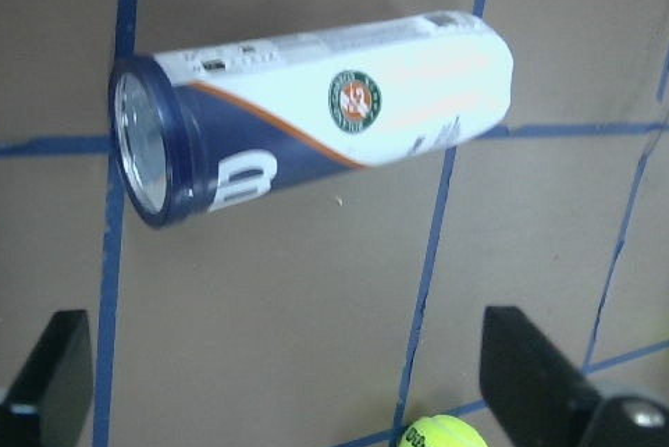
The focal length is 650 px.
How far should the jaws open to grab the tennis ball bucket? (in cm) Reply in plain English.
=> I'd put it at 6.8 centimetres.
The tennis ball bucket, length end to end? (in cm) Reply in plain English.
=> That's around 21.4 centimetres.
